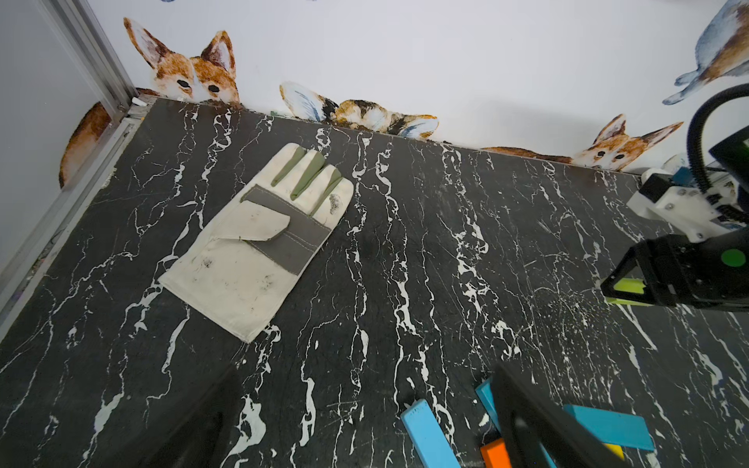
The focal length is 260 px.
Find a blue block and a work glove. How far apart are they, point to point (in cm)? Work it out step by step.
Blue block: pixel (427, 437), depth ≈ 25.0 cm
Work glove: pixel (235, 275), depth ≈ 30.2 cm
Gap in the image plane ≈ 25.0 cm
Depth gap = 30.2 - 25.0 = 5.2 cm
Total distance = sqrt(gap in the image plane^2 + depth gap^2) = sqrt(25.0^2 + 5.2^2) = 25.5 cm
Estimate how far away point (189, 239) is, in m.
0.317
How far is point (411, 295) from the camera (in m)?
0.334
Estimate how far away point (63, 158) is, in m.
0.361
